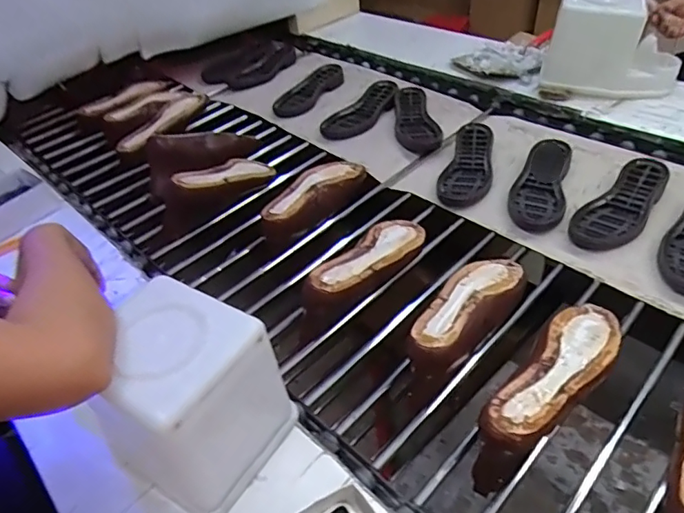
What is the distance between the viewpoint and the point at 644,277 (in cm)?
73.5

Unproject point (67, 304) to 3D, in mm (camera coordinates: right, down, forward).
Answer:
(-252, 44, 480)

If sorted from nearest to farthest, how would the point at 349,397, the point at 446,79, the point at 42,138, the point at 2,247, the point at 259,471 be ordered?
the point at 259,471 → the point at 349,397 → the point at 2,247 → the point at 446,79 → the point at 42,138

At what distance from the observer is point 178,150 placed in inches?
42.70

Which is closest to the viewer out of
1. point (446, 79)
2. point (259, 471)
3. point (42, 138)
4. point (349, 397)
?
point (259, 471)

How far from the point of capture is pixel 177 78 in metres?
1.584

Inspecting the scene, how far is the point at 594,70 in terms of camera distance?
3.400ft

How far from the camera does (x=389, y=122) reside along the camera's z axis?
118.6cm

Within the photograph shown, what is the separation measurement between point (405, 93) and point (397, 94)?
2.0 cm

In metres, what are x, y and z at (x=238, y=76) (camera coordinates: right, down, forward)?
(-0.307, -0.533, 1.545)

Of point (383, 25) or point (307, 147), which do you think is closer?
point (307, 147)

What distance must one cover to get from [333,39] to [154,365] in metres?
1.375

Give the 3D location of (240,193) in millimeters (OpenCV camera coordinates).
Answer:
(-195, -121, 1000)

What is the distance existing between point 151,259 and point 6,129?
86.8 cm

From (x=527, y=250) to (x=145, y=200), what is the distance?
2.494 ft

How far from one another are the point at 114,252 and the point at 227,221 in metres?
0.201

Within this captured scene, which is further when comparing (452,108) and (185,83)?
(185,83)

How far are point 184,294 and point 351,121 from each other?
80.9 cm

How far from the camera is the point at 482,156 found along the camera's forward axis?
1.004 metres

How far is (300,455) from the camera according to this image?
0.553 m

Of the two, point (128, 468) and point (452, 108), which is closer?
point (128, 468)

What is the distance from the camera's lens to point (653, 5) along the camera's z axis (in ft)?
3.510

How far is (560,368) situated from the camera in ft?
1.868
